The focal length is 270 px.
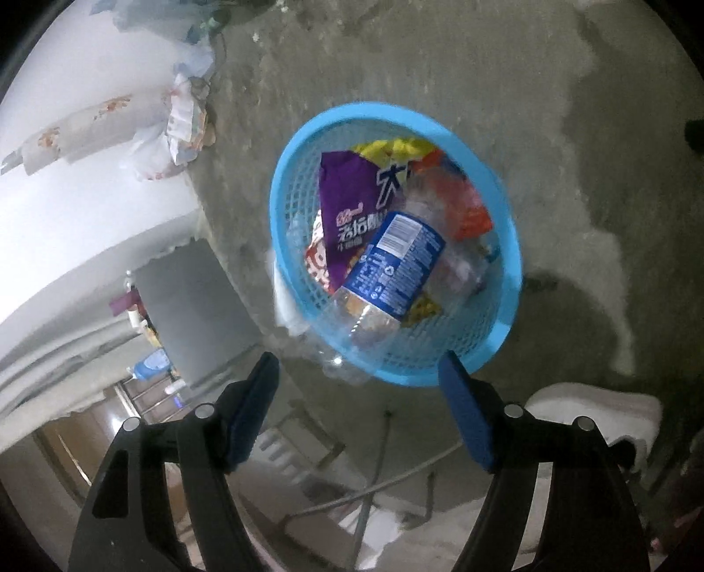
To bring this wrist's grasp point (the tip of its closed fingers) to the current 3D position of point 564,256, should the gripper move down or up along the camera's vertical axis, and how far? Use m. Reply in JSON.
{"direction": "up", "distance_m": 0.090}

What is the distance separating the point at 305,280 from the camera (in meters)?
0.370

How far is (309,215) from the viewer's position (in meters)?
0.363

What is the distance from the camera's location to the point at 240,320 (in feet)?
3.775

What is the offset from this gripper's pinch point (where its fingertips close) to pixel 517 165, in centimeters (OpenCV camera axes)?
(22.5, -21.7, 18.2)

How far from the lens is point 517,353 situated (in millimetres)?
441

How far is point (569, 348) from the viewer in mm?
364

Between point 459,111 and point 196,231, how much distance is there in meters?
1.292

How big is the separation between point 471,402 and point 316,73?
623 mm

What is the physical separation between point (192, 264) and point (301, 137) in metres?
1.072

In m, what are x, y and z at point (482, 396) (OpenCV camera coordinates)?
(0.043, 0.037, 0.083)

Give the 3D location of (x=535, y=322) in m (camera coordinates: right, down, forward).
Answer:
(0.305, 0.053, 0.398)

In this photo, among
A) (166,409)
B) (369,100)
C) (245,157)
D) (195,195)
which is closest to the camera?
(369,100)

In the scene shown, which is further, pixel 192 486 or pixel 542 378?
pixel 542 378

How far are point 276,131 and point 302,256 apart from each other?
1.438 feet

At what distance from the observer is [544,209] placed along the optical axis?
31.4cm

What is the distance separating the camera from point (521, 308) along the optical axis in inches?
16.07

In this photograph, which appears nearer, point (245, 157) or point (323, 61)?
point (323, 61)

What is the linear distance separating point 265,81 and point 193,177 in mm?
800

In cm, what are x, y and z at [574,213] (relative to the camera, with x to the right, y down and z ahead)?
(30.7, -11.1, 28.6)

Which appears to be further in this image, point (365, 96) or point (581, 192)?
point (365, 96)

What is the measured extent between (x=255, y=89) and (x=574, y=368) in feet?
3.282

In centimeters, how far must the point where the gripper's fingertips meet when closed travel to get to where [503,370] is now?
46.4

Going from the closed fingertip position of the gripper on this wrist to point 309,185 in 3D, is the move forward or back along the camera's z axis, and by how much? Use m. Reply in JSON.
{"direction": "forward", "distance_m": 0.204}

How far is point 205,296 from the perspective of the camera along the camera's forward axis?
107.8 centimetres

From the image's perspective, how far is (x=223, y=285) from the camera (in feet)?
3.746

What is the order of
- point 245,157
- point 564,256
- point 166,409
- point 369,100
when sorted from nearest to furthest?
point 564,256 < point 369,100 < point 245,157 < point 166,409
